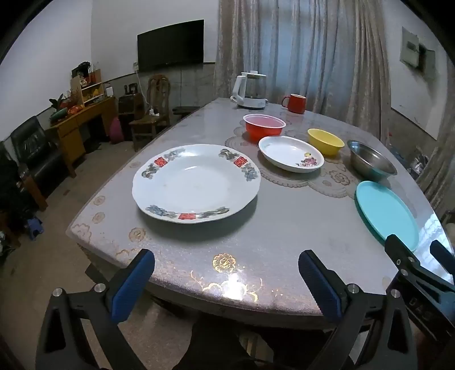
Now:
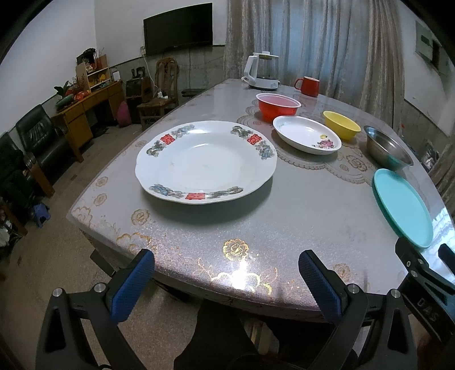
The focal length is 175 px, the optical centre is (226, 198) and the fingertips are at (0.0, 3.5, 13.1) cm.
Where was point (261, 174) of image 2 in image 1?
[246, 195]
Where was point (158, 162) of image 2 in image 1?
[152, 184]
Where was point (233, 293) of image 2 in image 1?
[223, 301]
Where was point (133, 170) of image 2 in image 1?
[130, 191]
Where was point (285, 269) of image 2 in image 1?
[270, 279]
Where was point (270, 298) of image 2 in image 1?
[256, 304]
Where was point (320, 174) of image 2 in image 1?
[303, 191]
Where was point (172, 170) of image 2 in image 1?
[165, 191]
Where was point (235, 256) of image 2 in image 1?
[223, 268]
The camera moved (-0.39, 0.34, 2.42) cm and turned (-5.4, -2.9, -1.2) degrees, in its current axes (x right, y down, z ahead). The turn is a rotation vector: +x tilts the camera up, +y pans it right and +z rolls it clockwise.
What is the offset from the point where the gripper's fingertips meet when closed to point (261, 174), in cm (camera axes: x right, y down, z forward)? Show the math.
In image 1: (246, 195)
Lens distortion: small
Without the rotation = (246, 195) rotated by (5.4, 2.9, 1.2) degrees = (255, 179)
Parallax in x = 255 - 261 = -6 px, too small to triangulate
Depth ≈ 21.7 cm
Right of the camera = (x - centre x) * depth / focal length = (261 - 226) * 21.7 / 175 = 4.3 cm
Down from the camera = (y - centre y) * depth / focal length = (174 - 198) * 21.7 / 175 = -3.0 cm
From the fingertips = (right, down, depth) - fingertips = (4.3, -3.0, 21.7) - (0.0, 3.5, 13.1) = (4.3, -6.5, 8.6) cm
Is that point where the fingertips would close? no
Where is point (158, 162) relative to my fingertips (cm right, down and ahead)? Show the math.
In image 1: (152, 184)
Lens distortion: small
Without the rotation = (152, 184) rotated by (5.4, 2.9, 1.2) degrees = (162, 166)
Parallax in x = 162 - 158 = 4 px, too small to triangulate
Depth ≈ 24.7 cm
Right of the camera ≈ -10.3 cm
Down from the camera ≈ -5.5 cm
From the fingertips = (right, down, depth) - fingertips = (-10.3, -5.5, 24.7) - (0.0, 3.5, 13.1) = (-10.3, -9.0, 11.6) cm
Is that point where the fingertips would close? no
